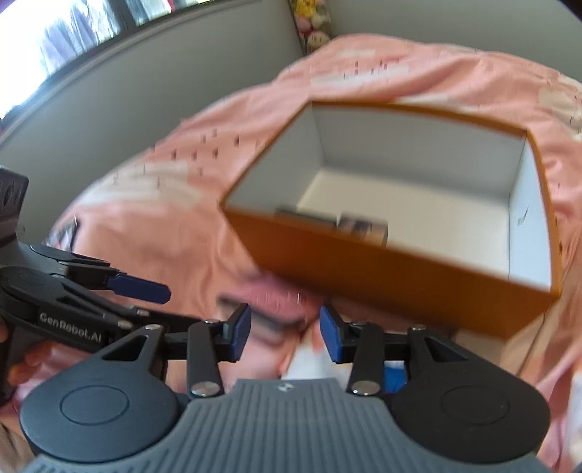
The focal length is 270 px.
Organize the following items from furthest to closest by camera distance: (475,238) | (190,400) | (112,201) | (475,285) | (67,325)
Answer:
(112,201)
(475,238)
(475,285)
(67,325)
(190,400)

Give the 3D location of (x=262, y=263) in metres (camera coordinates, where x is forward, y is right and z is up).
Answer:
(0.305, -0.027, -0.021)

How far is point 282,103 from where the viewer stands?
0.50m

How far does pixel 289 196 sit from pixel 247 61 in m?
1.58

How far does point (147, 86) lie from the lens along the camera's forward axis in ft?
3.49

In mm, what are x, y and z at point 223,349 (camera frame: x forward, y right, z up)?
(86, -21, -35)

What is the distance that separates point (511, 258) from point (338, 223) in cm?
21.4

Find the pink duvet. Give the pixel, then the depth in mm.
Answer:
(164, 233), 311 mm

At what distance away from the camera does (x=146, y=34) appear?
915 mm

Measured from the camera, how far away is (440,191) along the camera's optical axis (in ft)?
1.07

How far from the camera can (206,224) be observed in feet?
1.18

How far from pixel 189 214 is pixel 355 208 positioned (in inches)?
8.71

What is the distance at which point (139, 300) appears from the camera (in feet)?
0.77

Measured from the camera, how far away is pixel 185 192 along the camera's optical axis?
1.244 ft

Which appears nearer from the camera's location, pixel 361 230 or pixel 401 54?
pixel 361 230

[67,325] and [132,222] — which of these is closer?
[67,325]

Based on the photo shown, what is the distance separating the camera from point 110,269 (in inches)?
7.70
